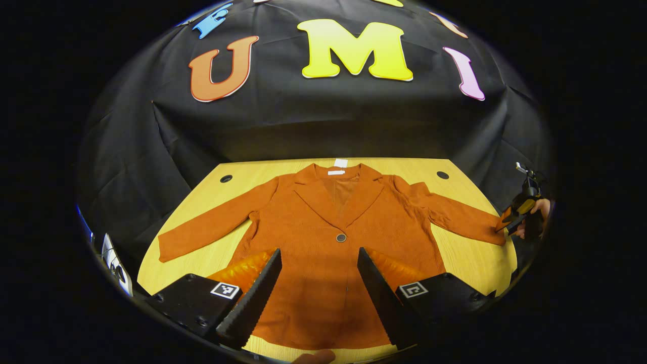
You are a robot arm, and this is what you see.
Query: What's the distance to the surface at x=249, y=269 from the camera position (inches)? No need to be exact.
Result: ~4 inches
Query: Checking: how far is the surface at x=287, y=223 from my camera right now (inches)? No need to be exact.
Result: ~14 inches
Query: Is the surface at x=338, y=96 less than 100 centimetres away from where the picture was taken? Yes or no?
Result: yes
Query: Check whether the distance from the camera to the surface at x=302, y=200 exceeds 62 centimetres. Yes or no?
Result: no
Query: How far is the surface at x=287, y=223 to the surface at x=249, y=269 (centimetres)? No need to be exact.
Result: ~27 centimetres
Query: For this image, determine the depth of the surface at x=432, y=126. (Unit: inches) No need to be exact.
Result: ~18 inches
